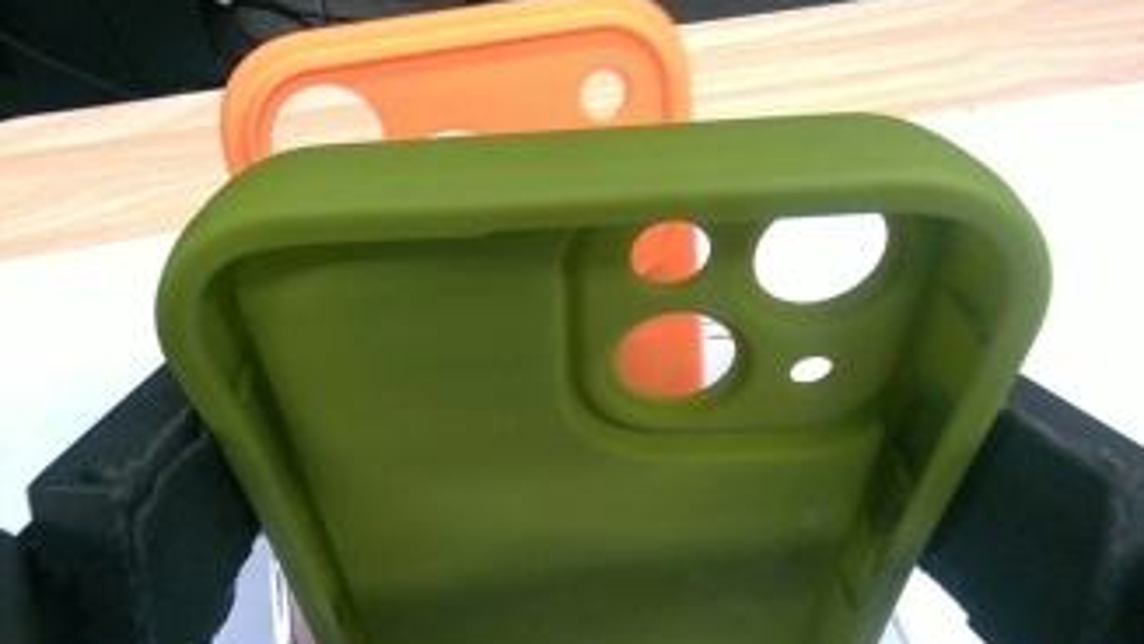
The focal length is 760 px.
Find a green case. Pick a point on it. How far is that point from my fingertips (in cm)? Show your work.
Where the fingertips would meet: at (575, 339), depth: about 11.2 cm
Green case: at (596, 561), depth: about 9.2 cm
Ahead = object depth - fingertip depth = 9.2 - 11.2 = -2.0 cm
Right of the fingertips: about 0.1 cm
Down from the fingertips: about 2.7 cm
Total distance = sqrt(ahead^2 + right^2 + down^2) = sqrt((-2.0)^2 + 0.1^2 + 2.7^2) = 3.4 cm
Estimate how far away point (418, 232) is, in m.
0.061
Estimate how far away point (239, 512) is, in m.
0.082
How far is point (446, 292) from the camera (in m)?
0.071
